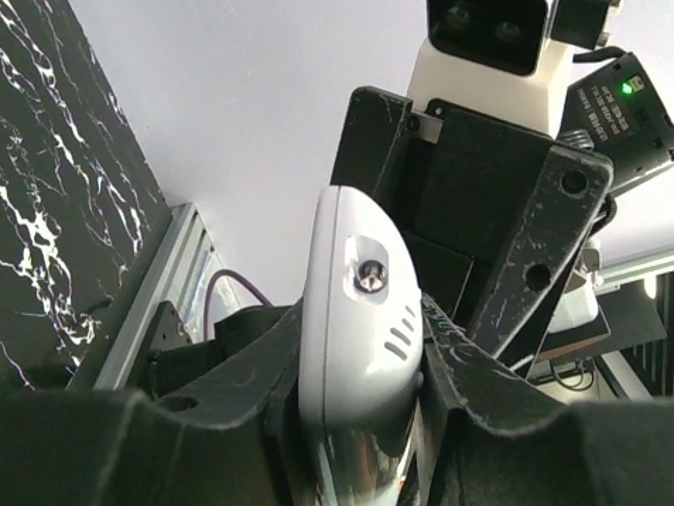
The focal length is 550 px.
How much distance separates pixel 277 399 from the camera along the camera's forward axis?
0.079 meters

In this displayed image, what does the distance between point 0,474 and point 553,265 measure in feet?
0.548

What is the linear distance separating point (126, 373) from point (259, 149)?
1.143 ft

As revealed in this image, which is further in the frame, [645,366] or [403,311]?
[645,366]

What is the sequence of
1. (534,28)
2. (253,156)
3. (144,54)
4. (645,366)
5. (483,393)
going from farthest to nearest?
1. (645,366)
2. (253,156)
3. (144,54)
4. (534,28)
5. (483,393)

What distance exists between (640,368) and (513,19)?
5106 mm

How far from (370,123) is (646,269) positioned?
810 mm

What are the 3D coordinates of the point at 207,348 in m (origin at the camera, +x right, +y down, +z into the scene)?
(-0.118, 0.086, 0.513)

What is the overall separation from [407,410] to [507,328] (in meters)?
0.091

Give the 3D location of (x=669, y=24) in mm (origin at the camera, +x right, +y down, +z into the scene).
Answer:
(422, -290, 658)

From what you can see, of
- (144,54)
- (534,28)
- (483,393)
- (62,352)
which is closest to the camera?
(483,393)

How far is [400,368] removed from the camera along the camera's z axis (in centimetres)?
8.6

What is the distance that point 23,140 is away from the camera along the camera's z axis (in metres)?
0.437

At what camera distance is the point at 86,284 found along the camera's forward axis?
0.473 m

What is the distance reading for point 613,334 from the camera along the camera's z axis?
98.1 centimetres

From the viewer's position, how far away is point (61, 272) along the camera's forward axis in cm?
44.4

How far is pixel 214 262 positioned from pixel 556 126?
25.65 inches

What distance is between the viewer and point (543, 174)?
0.579ft

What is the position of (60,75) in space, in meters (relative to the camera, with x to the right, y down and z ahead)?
(-0.254, -0.163, 0.513)

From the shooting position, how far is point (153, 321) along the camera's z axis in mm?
559

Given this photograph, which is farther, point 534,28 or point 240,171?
point 240,171

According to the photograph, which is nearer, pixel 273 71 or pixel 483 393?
pixel 483 393

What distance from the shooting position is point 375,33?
653 mm
